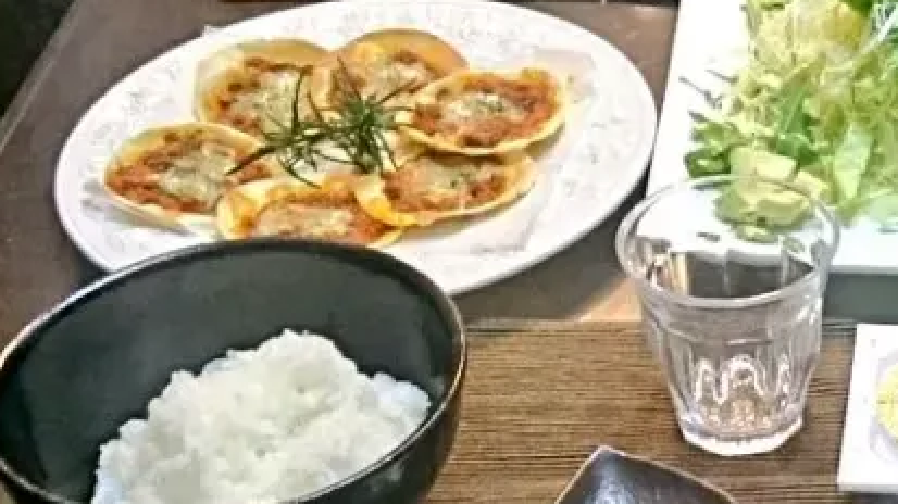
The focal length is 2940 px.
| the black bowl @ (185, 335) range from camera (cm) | 111 |
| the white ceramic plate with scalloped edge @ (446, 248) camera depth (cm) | 122 |
